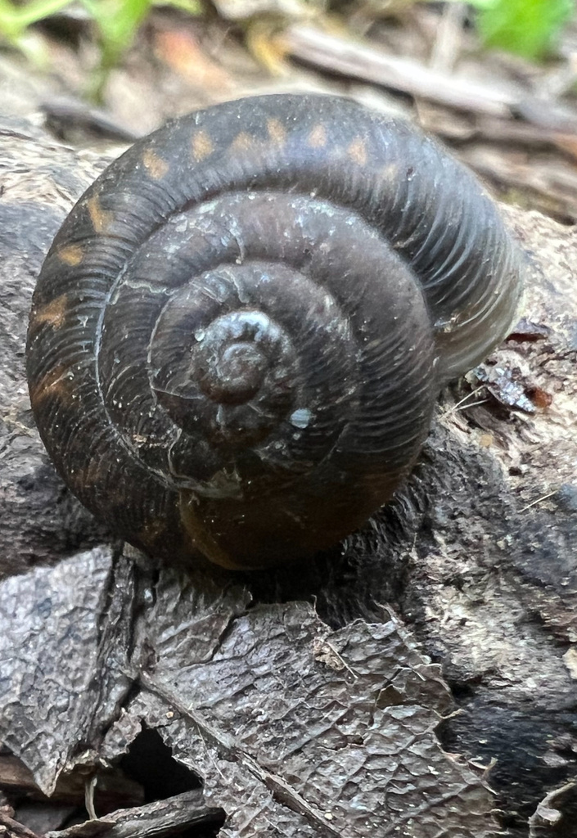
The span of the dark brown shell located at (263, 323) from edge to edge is 0.02 m.
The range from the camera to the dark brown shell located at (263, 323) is 0.05 m.
